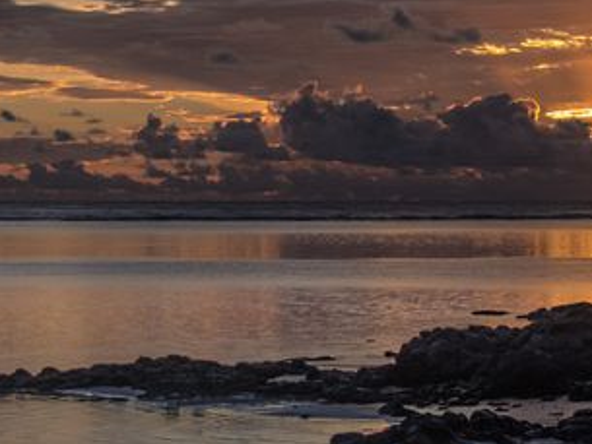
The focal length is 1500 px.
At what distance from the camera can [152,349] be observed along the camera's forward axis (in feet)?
164

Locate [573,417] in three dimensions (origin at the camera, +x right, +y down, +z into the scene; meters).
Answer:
(5.75, 4.07, 31.50)

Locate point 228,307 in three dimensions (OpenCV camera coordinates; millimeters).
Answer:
(-3123, 3928, 68759)

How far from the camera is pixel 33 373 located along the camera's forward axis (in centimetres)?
4381

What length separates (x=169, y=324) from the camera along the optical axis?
59.5 m

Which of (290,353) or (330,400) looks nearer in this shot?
(330,400)

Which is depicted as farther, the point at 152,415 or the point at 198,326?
the point at 198,326

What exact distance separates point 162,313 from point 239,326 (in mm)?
7529

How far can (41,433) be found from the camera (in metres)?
31.3

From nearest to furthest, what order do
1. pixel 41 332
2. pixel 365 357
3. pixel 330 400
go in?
pixel 330 400, pixel 365 357, pixel 41 332

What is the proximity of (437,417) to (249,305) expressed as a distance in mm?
40250

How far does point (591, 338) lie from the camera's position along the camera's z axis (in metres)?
40.2

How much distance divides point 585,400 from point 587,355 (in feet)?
8.35

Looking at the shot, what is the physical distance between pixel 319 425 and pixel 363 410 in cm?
264

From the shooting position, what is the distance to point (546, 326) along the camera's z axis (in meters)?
41.4

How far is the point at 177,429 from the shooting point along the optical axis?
3208 cm

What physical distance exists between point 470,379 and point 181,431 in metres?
9.87

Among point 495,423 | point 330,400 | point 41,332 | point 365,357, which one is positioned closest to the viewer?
point 495,423

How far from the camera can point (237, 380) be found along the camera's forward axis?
38.1 meters

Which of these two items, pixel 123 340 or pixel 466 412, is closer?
pixel 466 412

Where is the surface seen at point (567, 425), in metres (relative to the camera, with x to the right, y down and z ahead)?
(5.50, 4.14, 30.76)

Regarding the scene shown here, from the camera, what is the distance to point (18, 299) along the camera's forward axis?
7416 centimetres

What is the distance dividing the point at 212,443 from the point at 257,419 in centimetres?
333
